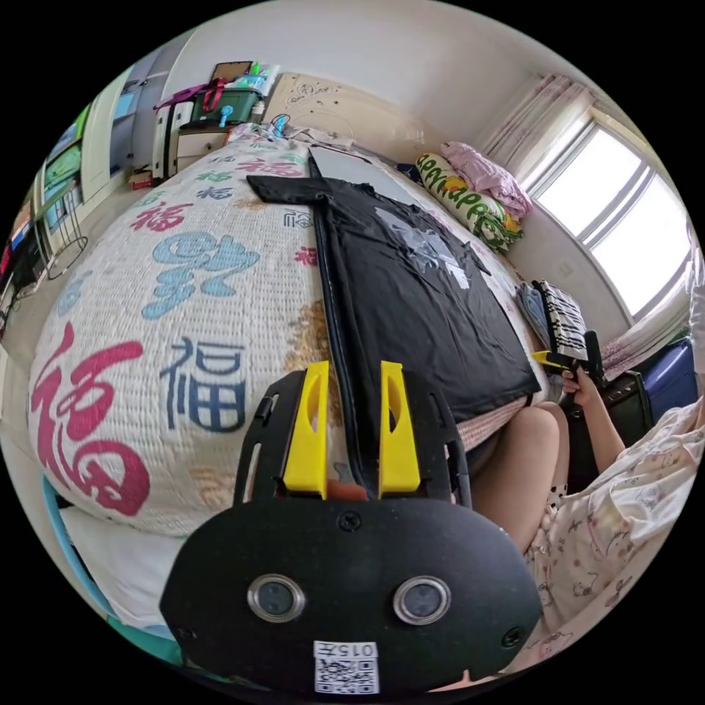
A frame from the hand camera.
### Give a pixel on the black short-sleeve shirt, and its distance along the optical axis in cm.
x=411, y=294, 40.5 cm

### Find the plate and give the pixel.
No plate visible.

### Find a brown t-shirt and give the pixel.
Can't see any brown t-shirt.

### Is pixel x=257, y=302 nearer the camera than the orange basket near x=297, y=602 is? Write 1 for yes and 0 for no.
Not in this picture.

